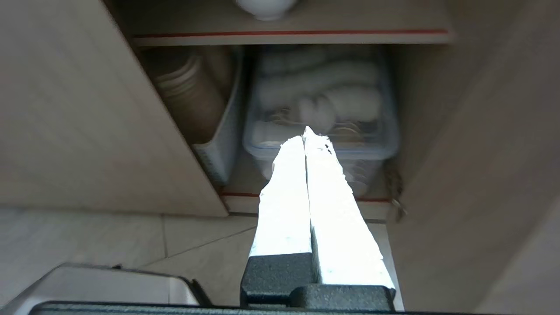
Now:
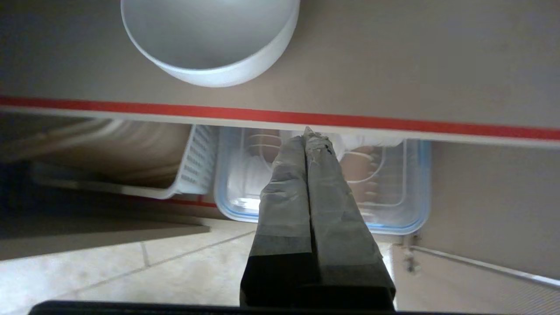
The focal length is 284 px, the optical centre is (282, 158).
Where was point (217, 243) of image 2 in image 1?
[233, 234]
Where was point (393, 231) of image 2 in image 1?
[376, 155]
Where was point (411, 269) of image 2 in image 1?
[400, 220]
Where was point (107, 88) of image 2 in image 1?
[198, 29]
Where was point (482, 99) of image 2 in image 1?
[402, 22]
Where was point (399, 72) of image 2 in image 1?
[357, 16]
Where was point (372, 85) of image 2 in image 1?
[343, 21]
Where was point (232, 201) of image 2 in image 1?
[256, 145]
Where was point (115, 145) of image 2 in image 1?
[177, 102]
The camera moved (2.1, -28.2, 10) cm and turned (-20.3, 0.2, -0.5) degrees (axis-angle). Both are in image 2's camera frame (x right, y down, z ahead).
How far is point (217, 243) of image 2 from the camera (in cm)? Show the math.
Same point in image 1: (233, 234)
Lens distortion: small
Corrected for the turn = (233, 234) rotated by (20.3, -0.2, 0.5) degrees = (233, 131)
Shift in y = 131 - 243 = -112 px
Pixels from centre = 131 - 158 = -27 px
Depth = (focal length · move down - pixels from centre · move ahead) / shift = (284 · (-28.2) - (-27) · 10) / (-112) = (-8008.8 - (-270)) / (-112) = -7738.8 / (-112) = 69.1 cm
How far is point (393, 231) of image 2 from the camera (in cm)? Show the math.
Same point in image 1: (376, 155)
Lens distortion: small
Corrected for the turn = (376, 155) rotated by (20.3, -0.2, 0.5) degrees = (382, 51)
Shift in y = 51 - 231 = -180 px
Pixels from centre = 51 - 158 = -107 px
Depth = (focal length · move down - pixels from centre · move ahead) / shift = (284 · (-28.2) - (-107) · 10) / (-180) = (-8008.8 - (-1070)) / (-180) = -6938.8 / (-180) = 38.5 cm
